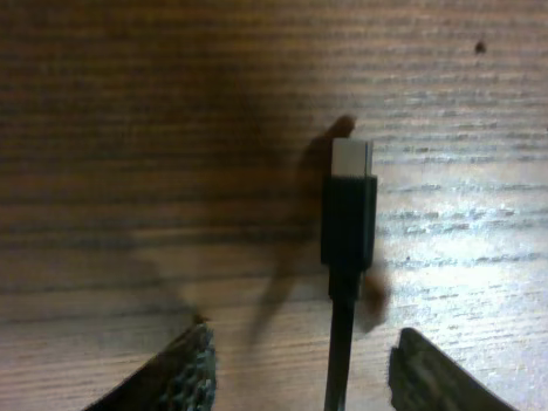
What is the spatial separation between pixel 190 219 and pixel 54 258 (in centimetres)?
3.0

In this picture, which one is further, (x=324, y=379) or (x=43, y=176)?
(x=324, y=379)

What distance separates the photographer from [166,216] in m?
0.080

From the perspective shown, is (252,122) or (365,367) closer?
(252,122)

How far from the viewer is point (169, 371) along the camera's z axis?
7.0cm

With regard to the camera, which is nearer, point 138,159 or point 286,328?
point 138,159

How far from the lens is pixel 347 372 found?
99 millimetres

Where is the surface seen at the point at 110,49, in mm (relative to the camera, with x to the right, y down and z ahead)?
(-27, -26, 65)

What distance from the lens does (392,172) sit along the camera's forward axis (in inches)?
3.08

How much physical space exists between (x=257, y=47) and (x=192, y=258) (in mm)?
46

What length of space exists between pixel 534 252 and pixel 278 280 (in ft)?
0.214

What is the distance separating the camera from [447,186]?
0.080 meters

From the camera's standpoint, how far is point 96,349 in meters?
0.097

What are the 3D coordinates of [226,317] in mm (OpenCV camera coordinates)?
(-11, 28, 95)

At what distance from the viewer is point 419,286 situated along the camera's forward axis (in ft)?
0.307

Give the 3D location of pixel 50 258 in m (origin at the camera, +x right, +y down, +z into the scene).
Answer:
(-0.047, 0.011, 0.084)

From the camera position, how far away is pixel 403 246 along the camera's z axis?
8.8cm

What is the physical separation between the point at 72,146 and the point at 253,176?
0.033 m

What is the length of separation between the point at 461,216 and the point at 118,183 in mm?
74

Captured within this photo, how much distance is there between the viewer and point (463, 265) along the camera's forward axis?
0.091 m
